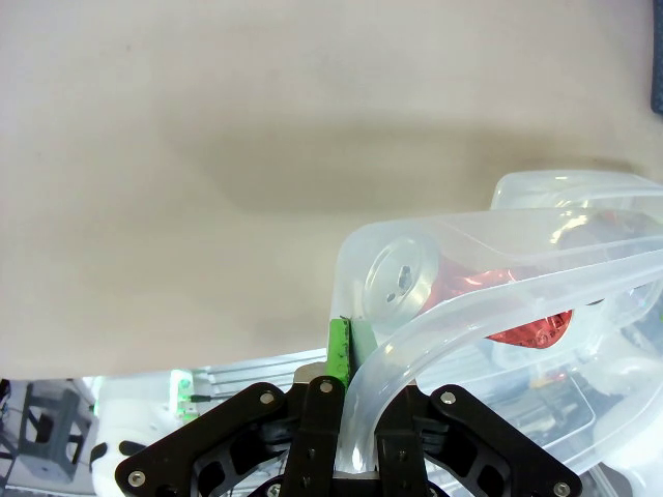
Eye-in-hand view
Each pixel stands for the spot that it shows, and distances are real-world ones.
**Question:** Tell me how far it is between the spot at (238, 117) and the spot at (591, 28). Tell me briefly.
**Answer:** Roughly 14.8 inches.

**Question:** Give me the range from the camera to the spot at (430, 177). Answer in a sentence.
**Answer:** I'd estimate 13.4 inches.

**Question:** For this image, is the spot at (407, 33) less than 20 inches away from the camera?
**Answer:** yes

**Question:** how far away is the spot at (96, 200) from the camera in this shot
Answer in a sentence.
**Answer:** The spot at (96, 200) sits about 11.0 inches away.

